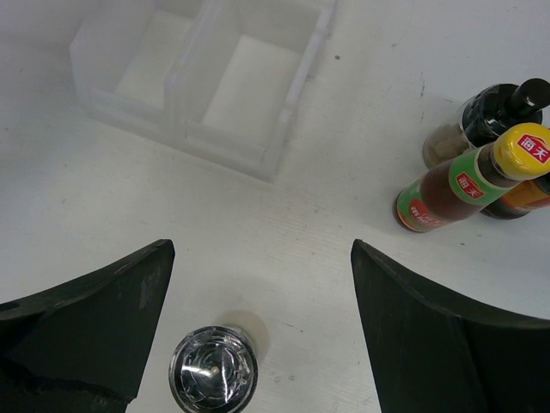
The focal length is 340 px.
* **lateral gap from the jaws to the grey-lidded shaker seen at [213, 371]:** Left by 3.6 centimeters
* **the black-capped shaker seen at [481, 120] left-right offset from the jaws:** Right by 18.2 centimeters
* **the black-capped shaker seen at [481, 120] ahead of fingertips along the gripper's axis:** 16.0 centimeters
* **depth reading for the grey-lidded shaker seen at [213, 371]:** 22.8 centimeters
